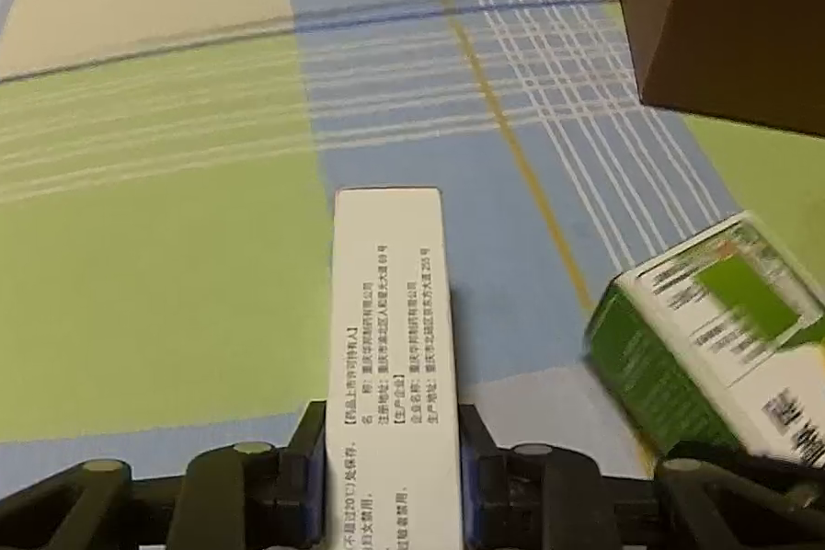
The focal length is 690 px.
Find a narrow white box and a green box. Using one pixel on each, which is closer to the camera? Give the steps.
Narrow white box: pixel (396, 549), depth: about 11.6 cm
Green box: pixel (714, 341), depth: about 15.4 cm
Compare the depths: 11.6 < 15.4
Closer to the camera: narrow white box
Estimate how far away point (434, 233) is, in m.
0.156
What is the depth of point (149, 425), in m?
0.182
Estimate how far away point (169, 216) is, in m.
0.226
